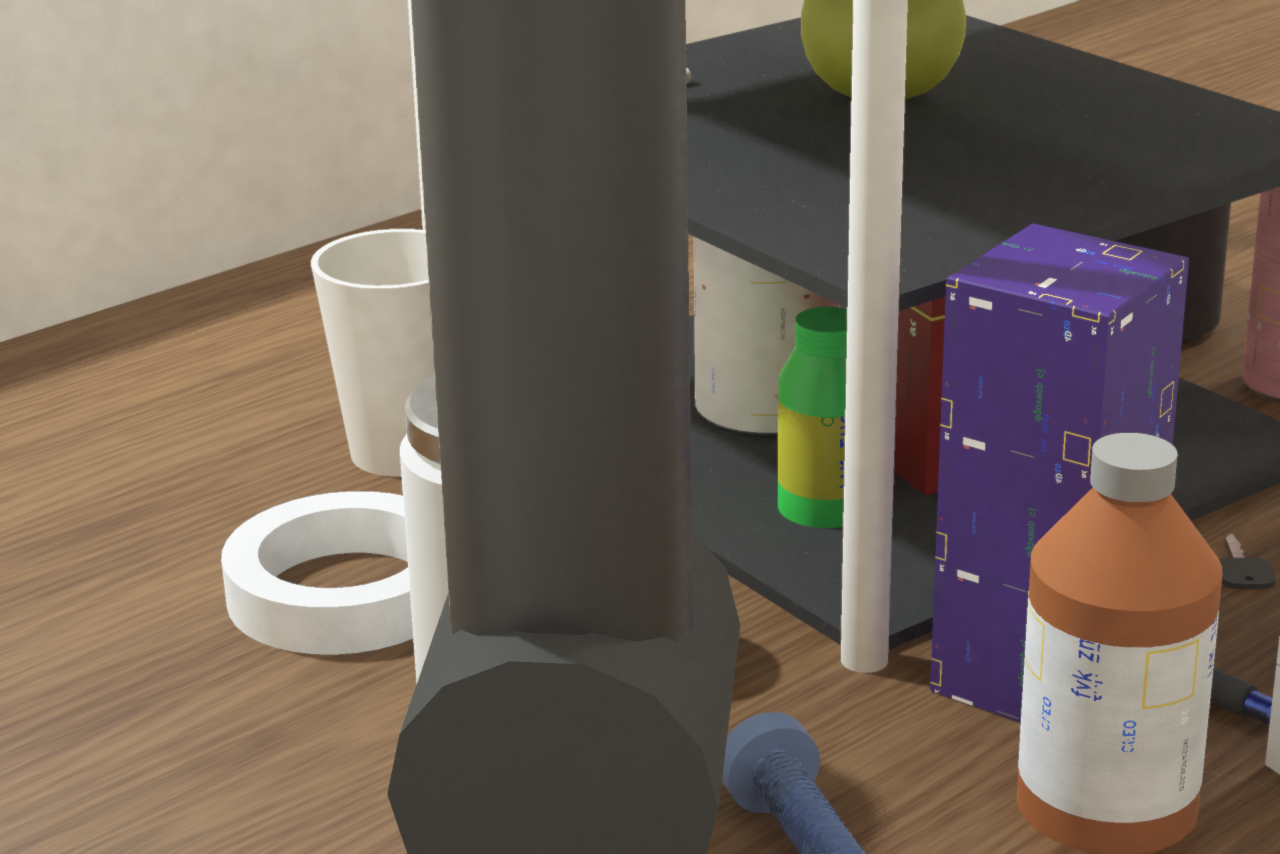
Input: Of the spot at x=452, y=407 and the bottle at x=814, y=420, which sits deeper in the scene?
Output: I think the bottle at x=814, y=420.
Input: Which of the spot at x=525, y=625 and the key at x=1245, y=569 is the camera farther from?
Output: That's the key at x=1245, y=569.
Input: In three-dimensional space, how far apart are the key at x=1245, y=569 and the bottle at x=814, y=420? (in millimetres)
Output: About 207 millimetres apart.
Input: What is the distance between the camera and the cup at x=376, y=336? (in millimetres)
Output: It's 1136 millimetres away.
Input: Along the viewing direction, how far away is the spot at x=387, y=352? (in millimetres)
Output: Around 1141 millimetres.
Input: Is it the spot at x=1019, y=495 or the spot at x=345, y=155 that's closer to the camera?
Output: Should be the spot at x=1019, y=495.
Input: Quick one: depth of the spot at x=1042, y=621? (in millimetres)
Output: The camera is 863 millimetres from the spot at x=1042, y=621.
